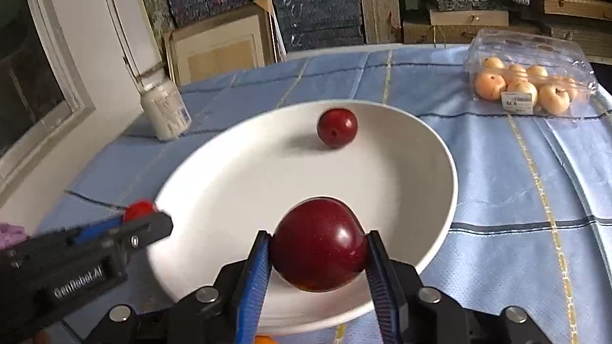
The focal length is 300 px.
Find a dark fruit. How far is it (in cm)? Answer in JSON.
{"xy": [317, 243], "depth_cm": 10.8}
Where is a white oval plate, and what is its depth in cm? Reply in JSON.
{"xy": [234, 189], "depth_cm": 28.4}
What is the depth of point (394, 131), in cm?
27.1
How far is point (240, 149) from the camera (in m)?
0.315
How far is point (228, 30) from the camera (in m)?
1.210
